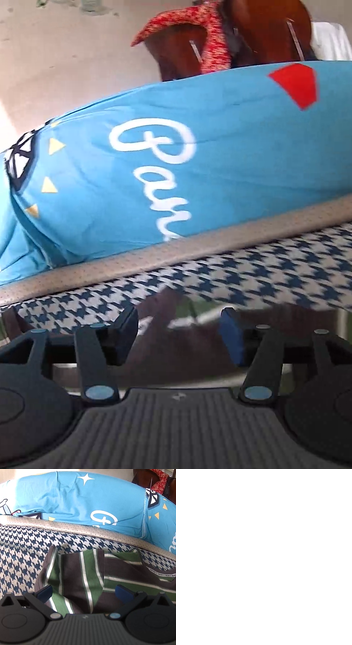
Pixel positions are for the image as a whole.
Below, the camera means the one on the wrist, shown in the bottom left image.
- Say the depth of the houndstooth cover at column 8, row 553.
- Its depth is about 199 millimetres.
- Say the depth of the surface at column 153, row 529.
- Its depth is about 259 millimetres.
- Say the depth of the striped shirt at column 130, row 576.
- Its depth is about 199 millimetres.
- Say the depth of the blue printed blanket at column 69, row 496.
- Its depth is about 247 millimetres.
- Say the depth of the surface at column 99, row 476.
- Its depth is about 218 millimetres.
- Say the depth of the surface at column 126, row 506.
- Its depth is about 244 millimetres.
